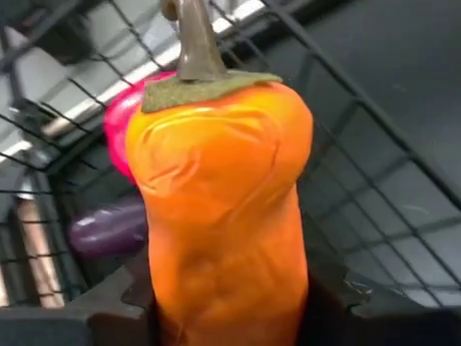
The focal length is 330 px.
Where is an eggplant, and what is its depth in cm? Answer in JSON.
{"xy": [108, 232], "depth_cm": 23.2}
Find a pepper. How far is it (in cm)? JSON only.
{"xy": [219, 134], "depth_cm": 5.5}
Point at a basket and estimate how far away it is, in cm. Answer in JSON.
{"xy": [409, 252], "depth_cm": 21.7}
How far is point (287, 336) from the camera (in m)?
0.074
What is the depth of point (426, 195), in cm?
21.9
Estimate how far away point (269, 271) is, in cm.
6.5
